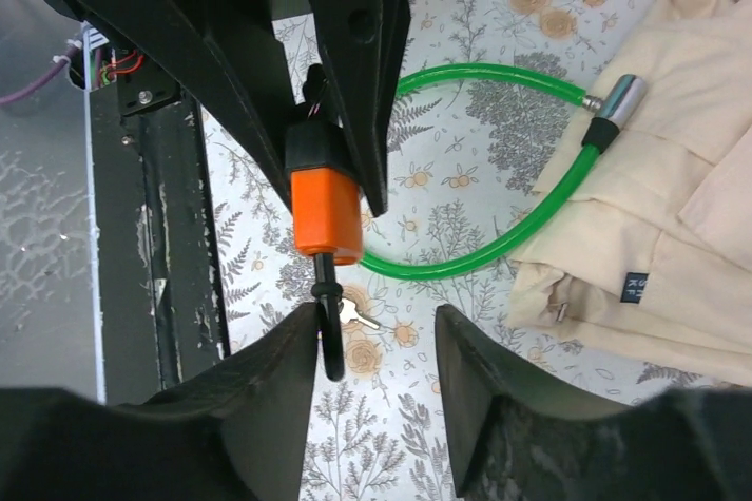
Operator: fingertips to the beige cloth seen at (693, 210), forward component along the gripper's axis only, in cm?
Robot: 12.3 cm
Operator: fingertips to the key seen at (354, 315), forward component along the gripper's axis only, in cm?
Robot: 12.3 cm
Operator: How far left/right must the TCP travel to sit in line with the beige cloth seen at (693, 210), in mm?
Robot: Right: 197 mm
